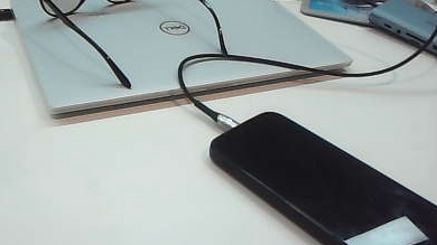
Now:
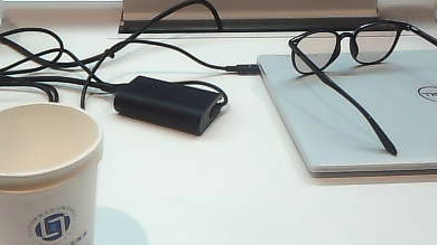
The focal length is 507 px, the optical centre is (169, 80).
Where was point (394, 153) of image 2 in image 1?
[129, 86]
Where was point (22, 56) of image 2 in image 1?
out of view
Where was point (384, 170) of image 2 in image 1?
[119, 103]
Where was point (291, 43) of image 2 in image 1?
out of view
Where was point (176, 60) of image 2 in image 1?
out of view
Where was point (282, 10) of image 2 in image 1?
out of view
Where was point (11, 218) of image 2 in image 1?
out of view
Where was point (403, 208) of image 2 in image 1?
[134, 136]
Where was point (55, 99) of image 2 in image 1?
out of view
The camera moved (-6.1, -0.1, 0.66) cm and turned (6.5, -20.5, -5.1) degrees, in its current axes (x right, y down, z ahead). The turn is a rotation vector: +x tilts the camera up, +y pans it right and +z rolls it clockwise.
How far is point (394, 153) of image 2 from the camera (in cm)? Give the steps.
Match in image 1: (129, 86)
Lens distortion: small
Without the rotation = (129, 86) rotated by (-6.5, 20.5, 5.1) degrees = (312, 150)
Shift in x = 312 - 394 = -82 px
Pixels from centre = 312 - 169 = 143 px
Depth = (focal length * move right - pixels from centre * move ahead) / shift = (507 * (-6.1) - 143 * 0.66) / (-82) = (-3092.7 - 94.38) / (-82) = -3187.08 / (-82) = 38.9 cm
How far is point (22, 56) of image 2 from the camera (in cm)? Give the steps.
Match in image 1: out of view, so can't triangulate
Depth by eye ~ 60.1 cm
